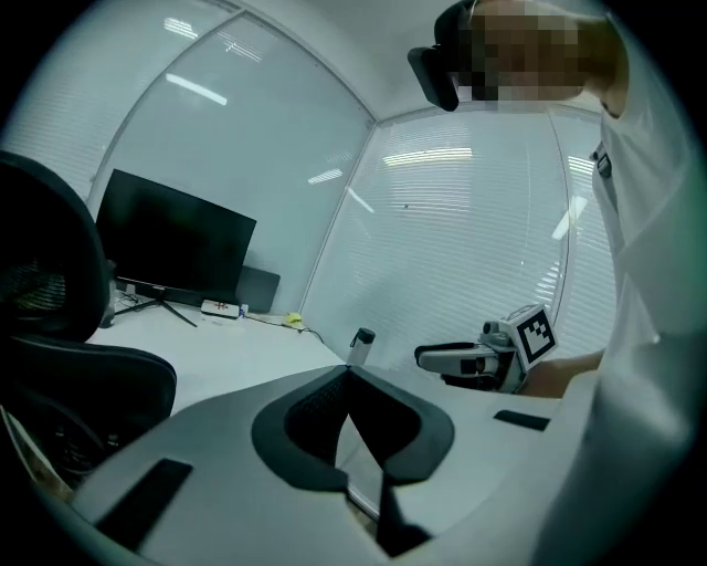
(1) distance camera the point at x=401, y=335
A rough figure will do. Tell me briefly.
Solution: About 671 mm.
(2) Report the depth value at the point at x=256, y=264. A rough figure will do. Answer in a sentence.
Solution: The point at x=256, y=264 sits about 852 mm away.
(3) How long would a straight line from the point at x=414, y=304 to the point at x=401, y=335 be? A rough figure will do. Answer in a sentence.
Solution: The distance is about 142 mm.
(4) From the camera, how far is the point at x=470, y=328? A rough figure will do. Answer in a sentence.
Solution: It's 509 mm away.
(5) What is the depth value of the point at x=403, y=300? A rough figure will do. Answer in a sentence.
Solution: I'd estimate 696 mm.
